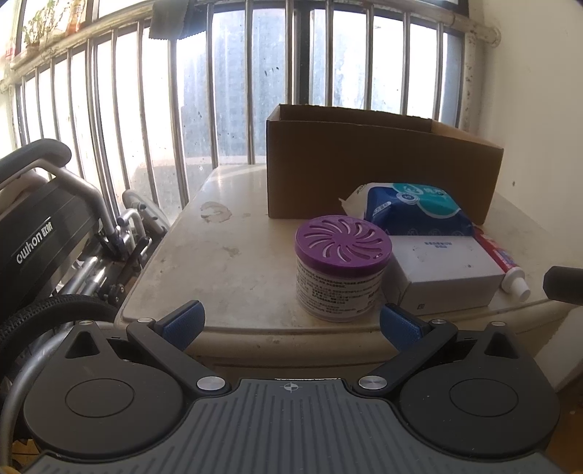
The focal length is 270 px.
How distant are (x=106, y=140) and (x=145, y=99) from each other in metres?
0.36

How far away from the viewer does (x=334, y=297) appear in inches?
8.18

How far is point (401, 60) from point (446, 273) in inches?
48.59

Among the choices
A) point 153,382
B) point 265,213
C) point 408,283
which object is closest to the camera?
point 153,382

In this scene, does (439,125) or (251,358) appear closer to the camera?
(251,358)

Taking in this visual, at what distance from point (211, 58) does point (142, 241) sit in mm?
874

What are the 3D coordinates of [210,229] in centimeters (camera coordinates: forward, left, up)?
(35.5, 10.1, 2.2)

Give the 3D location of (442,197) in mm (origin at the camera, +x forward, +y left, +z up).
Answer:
(273, -185, 56)

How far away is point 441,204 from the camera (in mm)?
261

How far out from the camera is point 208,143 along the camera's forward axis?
1.26 meters

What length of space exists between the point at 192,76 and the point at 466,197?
1239mm

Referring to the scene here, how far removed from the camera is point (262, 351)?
8.17 inches

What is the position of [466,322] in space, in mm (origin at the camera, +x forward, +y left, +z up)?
(206, -174, -74)

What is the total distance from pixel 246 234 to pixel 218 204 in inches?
4.34

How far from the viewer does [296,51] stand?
100.5 cm

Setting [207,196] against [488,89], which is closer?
[207,196]

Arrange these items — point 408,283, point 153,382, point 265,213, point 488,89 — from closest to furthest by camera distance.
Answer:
1. point 153,382
2. point 408,283
3. point 265,213
4. point 488,89

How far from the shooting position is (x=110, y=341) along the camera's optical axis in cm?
7.6

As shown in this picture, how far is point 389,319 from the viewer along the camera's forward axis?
0.12m

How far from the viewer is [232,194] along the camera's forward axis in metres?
0.46

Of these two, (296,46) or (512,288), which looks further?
(296,46)

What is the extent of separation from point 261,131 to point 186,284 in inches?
45.49

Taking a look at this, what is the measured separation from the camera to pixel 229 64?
3.433 feet
